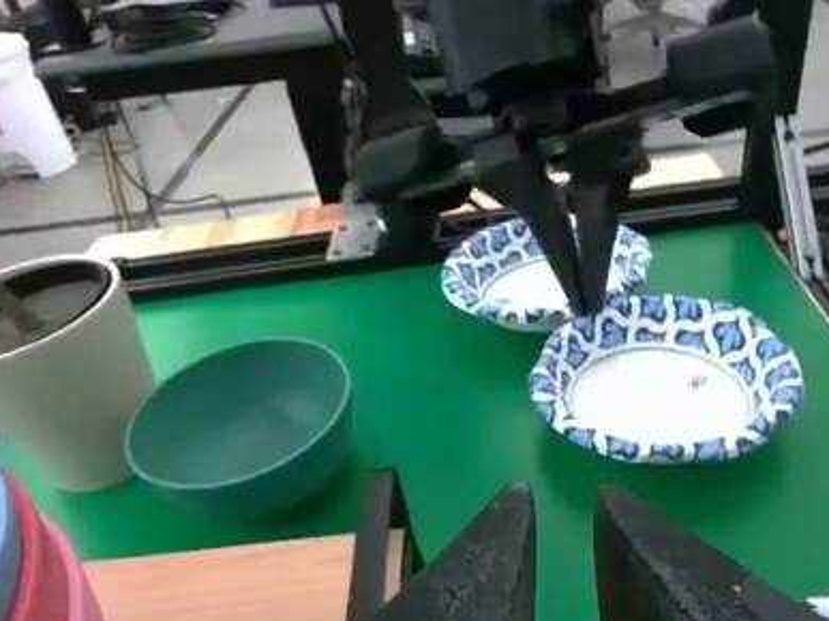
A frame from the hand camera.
[request] Estimate the teal bowl's real width, not how big it looks in the image. Report lengths in centimeters. Round it. Number only.
[reply] 15
[request] How far away from the viewer does the teal bowl sit in centimeters? Round it. Number only.
[reply] 52
